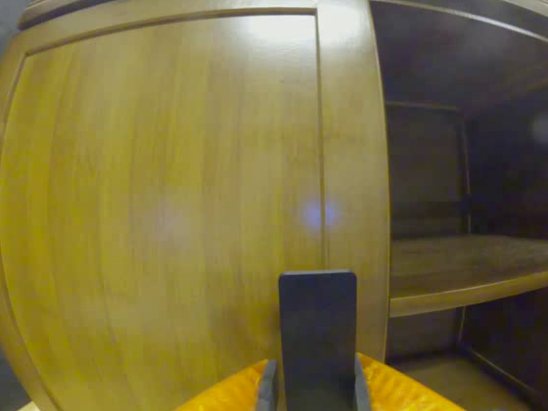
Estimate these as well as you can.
Estimate how far the surface at 369,220 lies from the surface at 195,205 in the physical scene. Round it.

9 cm

How far from the camera would you say the surface at 208,66 is? Round it.

16 cm

Guess how far the surface at 331,259 is from the lens. Round it.

16 cm

What is the distance between the camera and the surface at 141,189? Round it.

16 cm

distance camera the surface at 209,212
Round it.

16 cm

